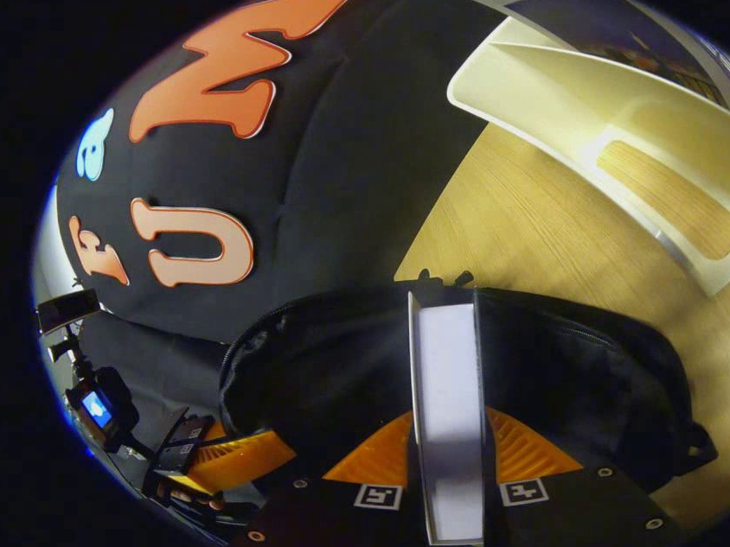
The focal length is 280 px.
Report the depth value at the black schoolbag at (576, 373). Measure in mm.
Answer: 166 mm
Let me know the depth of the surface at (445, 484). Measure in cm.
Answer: 9.0 cm
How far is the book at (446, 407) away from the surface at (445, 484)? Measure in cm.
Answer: 4.6 cm
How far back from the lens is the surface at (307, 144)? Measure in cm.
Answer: 42.5 cm
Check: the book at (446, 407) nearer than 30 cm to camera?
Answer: yes
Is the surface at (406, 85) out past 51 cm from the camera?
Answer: no
